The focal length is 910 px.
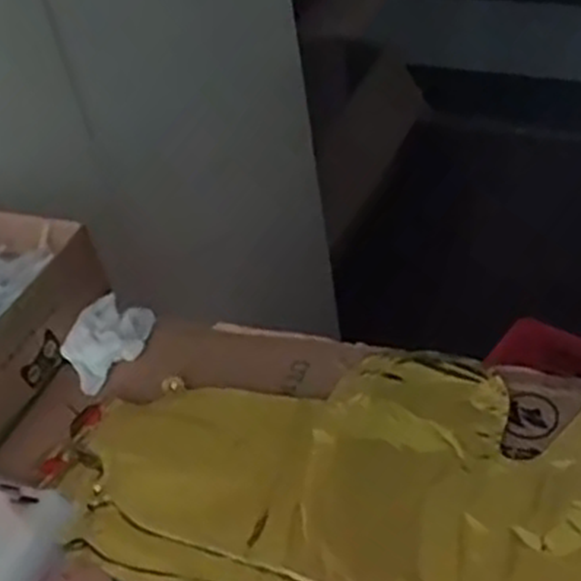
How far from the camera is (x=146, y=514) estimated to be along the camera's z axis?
0.551m

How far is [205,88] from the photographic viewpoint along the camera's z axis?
1379 mm

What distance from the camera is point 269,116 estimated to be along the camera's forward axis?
1402 mm

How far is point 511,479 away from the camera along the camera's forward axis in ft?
1.751

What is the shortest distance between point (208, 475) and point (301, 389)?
9.3 cm

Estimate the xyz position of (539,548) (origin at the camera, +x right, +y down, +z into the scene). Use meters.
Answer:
(0.141, 0.146, 0.495)

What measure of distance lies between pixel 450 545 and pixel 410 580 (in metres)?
0.032

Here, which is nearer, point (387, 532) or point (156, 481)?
point (387, 532)

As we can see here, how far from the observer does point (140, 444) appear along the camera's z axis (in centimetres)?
58.6

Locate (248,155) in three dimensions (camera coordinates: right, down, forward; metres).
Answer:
(-0.063, -0.206, 1.432)

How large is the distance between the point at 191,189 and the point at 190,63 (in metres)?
0.187

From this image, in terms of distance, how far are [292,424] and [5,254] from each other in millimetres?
279

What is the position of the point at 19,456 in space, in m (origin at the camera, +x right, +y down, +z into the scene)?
(-0.182, 0.113, 0.615)

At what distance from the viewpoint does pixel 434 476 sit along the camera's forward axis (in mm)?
527

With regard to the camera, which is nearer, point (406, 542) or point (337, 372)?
point (406, 542)

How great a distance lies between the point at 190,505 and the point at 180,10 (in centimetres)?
92.8

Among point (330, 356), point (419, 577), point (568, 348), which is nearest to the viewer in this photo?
point (419, 577)

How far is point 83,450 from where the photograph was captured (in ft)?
1.965

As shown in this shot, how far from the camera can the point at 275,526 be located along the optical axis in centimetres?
52.6

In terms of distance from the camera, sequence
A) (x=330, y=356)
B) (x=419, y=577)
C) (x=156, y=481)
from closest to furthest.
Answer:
1. (x=419, y=577)
2. (x=156, y=481)
3. (x=330, y=356)

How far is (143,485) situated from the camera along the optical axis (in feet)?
1.855

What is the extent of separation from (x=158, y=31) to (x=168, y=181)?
21.6cm

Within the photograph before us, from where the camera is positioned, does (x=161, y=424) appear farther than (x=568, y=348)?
No
